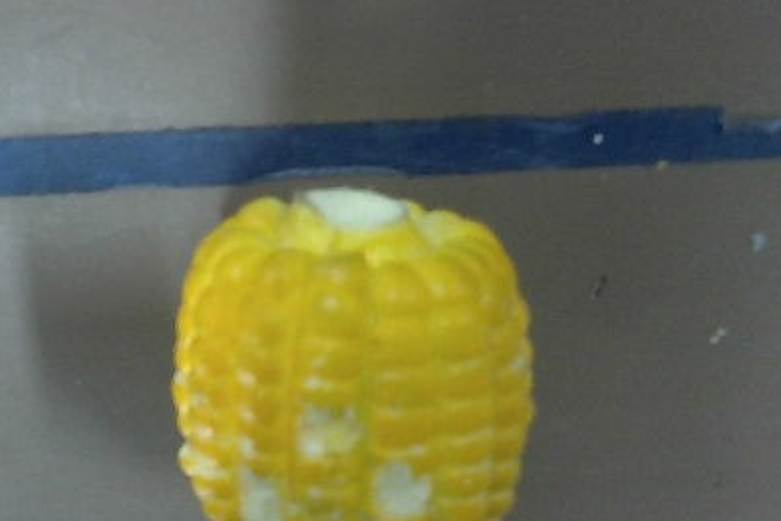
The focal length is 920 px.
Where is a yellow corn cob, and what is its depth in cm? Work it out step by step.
Pixel: (354, 408)
Edges: (183, 437), (525, 437)
Apparent span = 525 − 183 = 342 px
True span ≈ 4.6 cm
Distance from the camera = focal length × true span / apparent span = 920 × 4.6 / 342 = 12.4 cm
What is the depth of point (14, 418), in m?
0.174
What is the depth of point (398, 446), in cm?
11.7
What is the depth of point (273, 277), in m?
0.120
